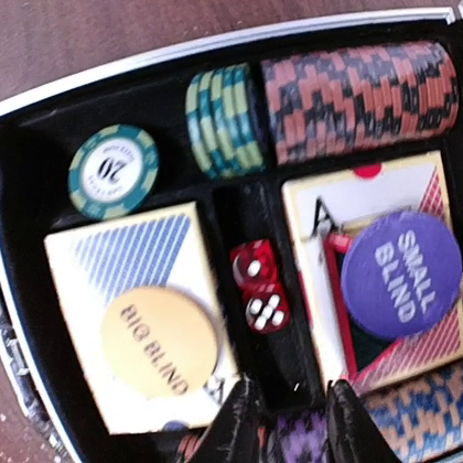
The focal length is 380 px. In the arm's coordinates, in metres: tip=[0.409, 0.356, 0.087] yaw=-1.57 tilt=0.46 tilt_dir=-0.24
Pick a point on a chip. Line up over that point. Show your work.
Chip: at (112, 171)
Going straight down, the gripper lands at: (276, 330)
Offset right in the image ≈ -0.063 m
Offset up in the image ≈ 0.067 m
Image right, in the arm's axes = (cos(yaw), sin(yaw)) = (cos(-1.57), sin(-1.57)) = (0.001, -1.000)
Image up, in the arm's axes = (-sin(yaw), cos(yaw)) = (1.000, 0.001)
Move = offset right * image right + offset up * image up = -0.063 * (0.001, -1.000) + 0.067 * (1.000, 0.001) = (0.067, 0.063) m
Goal = tip + move = (0.409, 0.356) + (0.067, 0.063) = (0.476, 0.419) m
Length of the move = sqrt(0.067^2 + 0.063^2) = 0.092 m
Lined up to begin with (within 0.02 m)? 0.092 >= 0.02, so no
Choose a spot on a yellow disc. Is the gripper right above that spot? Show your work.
Yellow disc: at (160, 341)
Going straight down, the gripper lands at: (276, 330)
Offset right in the image ≈ -0.044 m
Offset up in the image ≈ 0.004 m
Image right, in the arm's axes = (cos(yaw), sin(yaw)) = (cos(-1.57), sin(-1.57)) = (0.001, -1.000)
Image up, in the arm's axes = (-sin(yaw), cos(yaw)) = (1.000, 0.001)
Move = offset right * image right + offset up * image up = -0.044 * (0.001, -1.000) + 0.004 * (1.000, 0.001) = (0.004, 0.044) m
Goal = tip + move = (0.409, 0.356) + (0.004, 0.044) = (0.413, 0.400) m
Length of the move = sqrt(0.004^2 + 0.044^2) = 0.044 m
Lined up (within 0.02 m)? 0.044 >= 0.02, so no
